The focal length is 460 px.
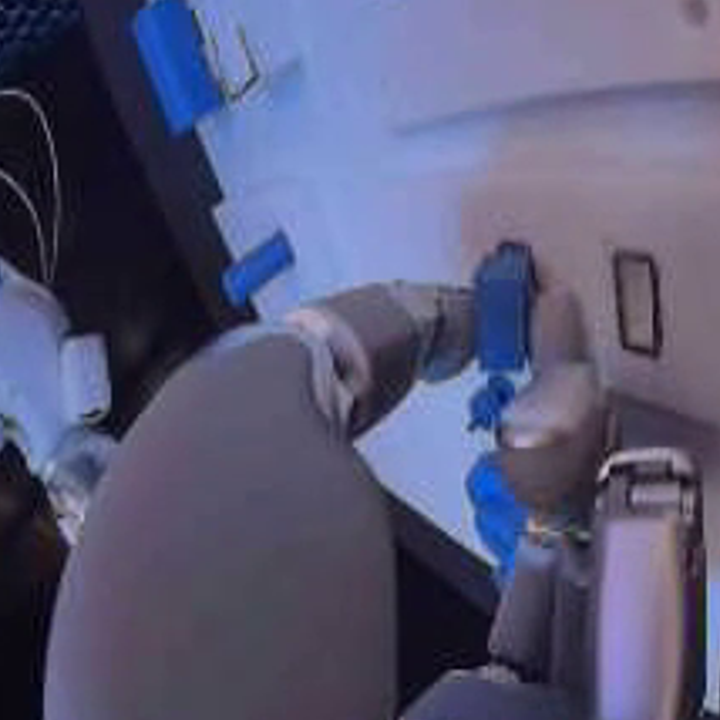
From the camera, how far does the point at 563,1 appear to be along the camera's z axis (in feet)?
0.246

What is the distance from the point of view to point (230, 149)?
10.76 inches

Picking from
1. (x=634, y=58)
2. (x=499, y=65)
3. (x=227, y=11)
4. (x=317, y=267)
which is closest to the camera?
(x=634, y=58)

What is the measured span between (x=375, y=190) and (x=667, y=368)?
0.374 ft

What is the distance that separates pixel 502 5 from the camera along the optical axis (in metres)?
0.086

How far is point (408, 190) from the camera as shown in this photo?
15.2 cm

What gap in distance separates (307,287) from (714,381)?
0.203 meters

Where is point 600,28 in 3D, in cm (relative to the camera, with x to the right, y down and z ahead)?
(4.3, -5.3, 7.2)

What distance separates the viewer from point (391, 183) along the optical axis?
0.158m

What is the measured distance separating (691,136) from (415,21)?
7.3 cm

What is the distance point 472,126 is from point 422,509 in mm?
258

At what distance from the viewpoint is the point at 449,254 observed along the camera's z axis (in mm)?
147

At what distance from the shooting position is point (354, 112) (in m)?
0.156

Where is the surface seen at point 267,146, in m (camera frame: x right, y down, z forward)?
(-0.050, -0.088, 0.229)

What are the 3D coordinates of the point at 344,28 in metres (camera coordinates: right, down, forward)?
(-0.008, -0.085, 0.135)

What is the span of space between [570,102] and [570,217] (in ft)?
0.074

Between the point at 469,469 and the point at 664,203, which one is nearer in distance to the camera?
the point at 664,203

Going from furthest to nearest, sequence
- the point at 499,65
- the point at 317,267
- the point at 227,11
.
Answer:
the point at 317,267
the point at 227,11
the point at 499,65

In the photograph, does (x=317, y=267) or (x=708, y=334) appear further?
(x=317, y=267)

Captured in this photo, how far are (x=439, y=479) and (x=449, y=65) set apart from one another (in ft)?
0.684

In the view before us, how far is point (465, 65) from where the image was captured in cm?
10.3

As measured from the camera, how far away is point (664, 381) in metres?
0.097

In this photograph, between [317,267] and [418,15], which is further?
[317,267]
